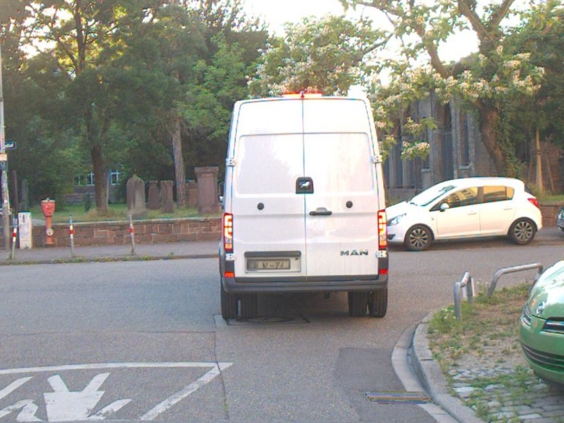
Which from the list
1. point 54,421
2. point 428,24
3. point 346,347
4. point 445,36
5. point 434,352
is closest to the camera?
point 54,421

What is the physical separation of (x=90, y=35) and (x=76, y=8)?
4.34 feet

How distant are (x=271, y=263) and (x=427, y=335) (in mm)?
1990

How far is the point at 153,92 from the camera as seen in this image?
43081mm

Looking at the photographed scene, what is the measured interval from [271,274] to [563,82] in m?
27.7

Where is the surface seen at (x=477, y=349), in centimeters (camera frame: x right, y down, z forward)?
(182, 123, 982)

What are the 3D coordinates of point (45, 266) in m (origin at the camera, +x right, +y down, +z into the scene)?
(-5.68, 1.27, 24.59)

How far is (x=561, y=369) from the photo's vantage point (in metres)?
7.41

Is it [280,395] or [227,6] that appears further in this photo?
[227,6]

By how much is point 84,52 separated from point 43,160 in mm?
23623

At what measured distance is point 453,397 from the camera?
818cm

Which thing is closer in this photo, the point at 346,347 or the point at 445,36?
the point at 346,347

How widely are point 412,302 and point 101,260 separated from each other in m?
12.1

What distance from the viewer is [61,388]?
855 centimetres

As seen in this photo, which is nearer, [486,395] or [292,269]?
[486,395]

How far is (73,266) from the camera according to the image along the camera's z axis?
2396cm

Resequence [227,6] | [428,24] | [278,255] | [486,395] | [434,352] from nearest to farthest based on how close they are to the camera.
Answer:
[486,395] → [434,352] → [278,255] → [428,24] → [227,6]

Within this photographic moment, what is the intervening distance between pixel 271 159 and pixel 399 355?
2.72 m

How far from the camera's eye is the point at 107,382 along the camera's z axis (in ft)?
28.8

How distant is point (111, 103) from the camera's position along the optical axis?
4242 centimetres

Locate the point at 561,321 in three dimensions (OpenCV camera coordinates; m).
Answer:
(1.95, 0.74, 7.40)

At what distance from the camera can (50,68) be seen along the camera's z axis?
4390cm

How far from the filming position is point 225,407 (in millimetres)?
7802
